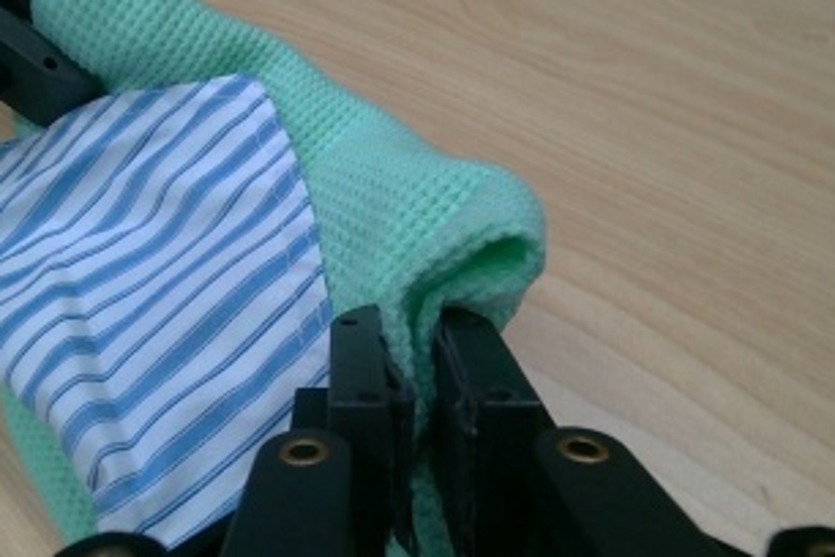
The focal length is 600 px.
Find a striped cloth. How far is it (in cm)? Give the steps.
Position in the image: (113, 266)
Edge pixels: (25, 403), (299, 170)
Apparent size = sqrt((299 - 25)^2 + (403 - 170)^2) = 360 px
Actual size ≈ 7.5 cm
Depth = focal length * actual size / apparent size = 600 * 7.5 / 360 = 12.5 cm
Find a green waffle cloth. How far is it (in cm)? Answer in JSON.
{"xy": [432, 225], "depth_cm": 9.3}
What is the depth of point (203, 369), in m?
0.114
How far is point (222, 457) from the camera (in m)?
0.100
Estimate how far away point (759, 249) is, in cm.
18.7
